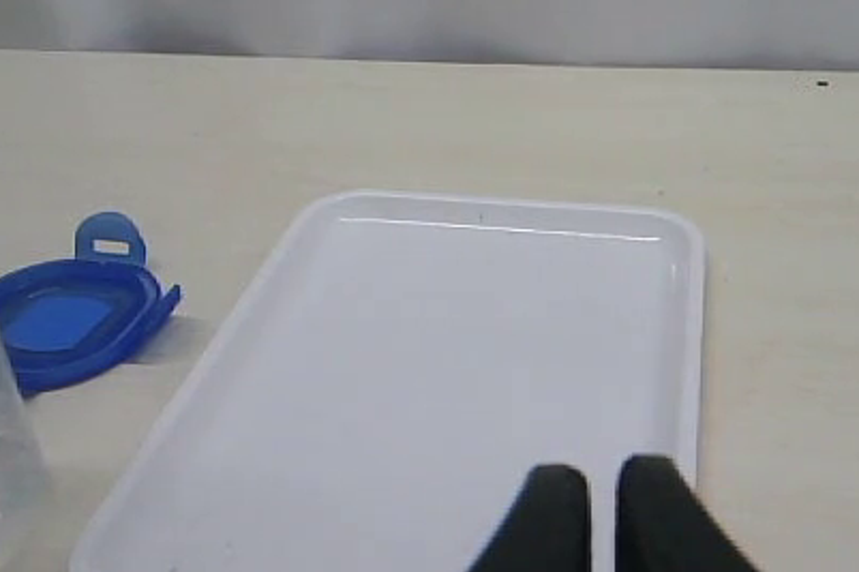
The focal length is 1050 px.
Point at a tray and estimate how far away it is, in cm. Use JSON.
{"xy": [416, 401], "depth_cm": 42.9}
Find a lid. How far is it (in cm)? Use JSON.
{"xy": [73, 320], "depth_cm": 47.0}
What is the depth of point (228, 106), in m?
0.653
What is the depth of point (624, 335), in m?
0.465
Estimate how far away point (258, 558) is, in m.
0.363
